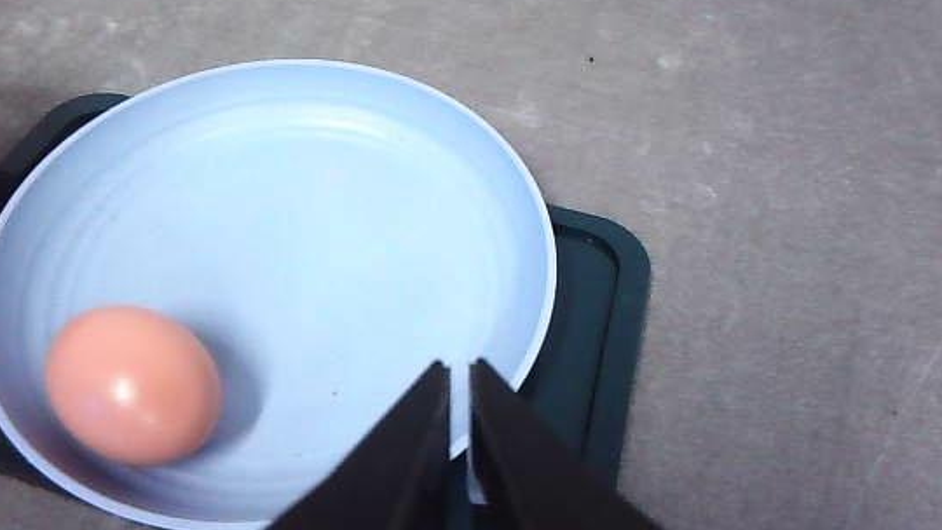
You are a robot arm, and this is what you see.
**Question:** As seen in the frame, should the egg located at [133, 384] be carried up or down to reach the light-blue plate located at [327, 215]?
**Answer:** Up.

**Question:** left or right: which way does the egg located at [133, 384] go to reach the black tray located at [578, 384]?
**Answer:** Right.

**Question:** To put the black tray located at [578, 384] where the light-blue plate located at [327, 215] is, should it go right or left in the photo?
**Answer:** Left.

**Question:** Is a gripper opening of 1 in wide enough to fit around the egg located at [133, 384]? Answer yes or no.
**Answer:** No.

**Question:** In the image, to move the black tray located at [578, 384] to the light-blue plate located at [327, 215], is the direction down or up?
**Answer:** Up.

